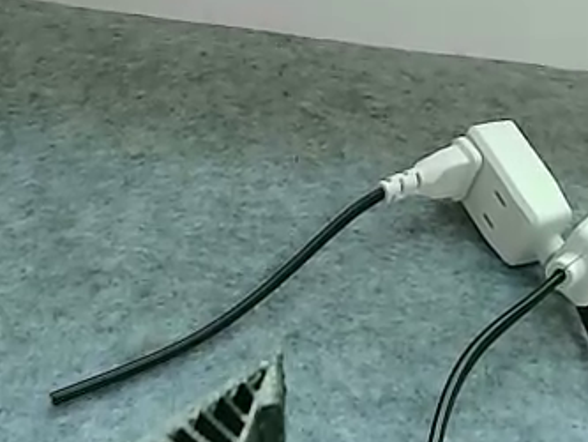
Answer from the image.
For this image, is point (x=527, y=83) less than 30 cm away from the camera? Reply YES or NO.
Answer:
NO
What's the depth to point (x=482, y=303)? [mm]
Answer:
265 mm.
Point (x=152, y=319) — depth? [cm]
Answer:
24.5 cm, roughly.
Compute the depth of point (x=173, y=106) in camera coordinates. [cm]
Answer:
The depth is 33.7 cm.
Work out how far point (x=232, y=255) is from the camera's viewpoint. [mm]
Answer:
271 mm.
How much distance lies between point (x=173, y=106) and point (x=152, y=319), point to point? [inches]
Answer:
The distance is about 4.7 in.
